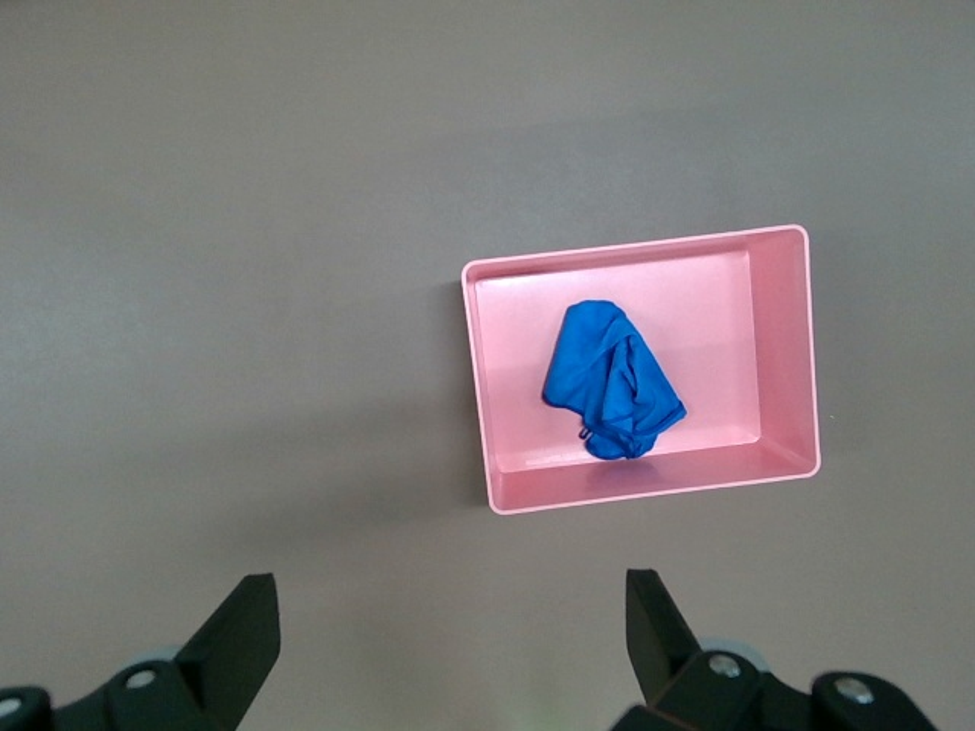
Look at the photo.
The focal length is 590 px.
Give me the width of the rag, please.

4.1 inches

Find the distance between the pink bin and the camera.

23.3 inches

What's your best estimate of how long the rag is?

6.3 inches

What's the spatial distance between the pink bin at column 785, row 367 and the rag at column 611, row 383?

6.9 inches

